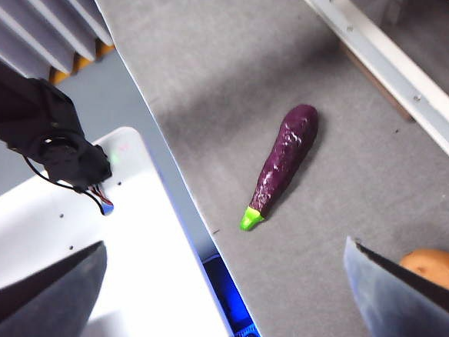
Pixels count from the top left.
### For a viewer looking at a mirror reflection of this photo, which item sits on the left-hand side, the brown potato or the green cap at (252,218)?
The brown potato.

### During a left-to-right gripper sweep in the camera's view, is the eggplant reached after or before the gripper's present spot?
After.

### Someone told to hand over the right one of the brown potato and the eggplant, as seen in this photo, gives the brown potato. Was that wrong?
No.

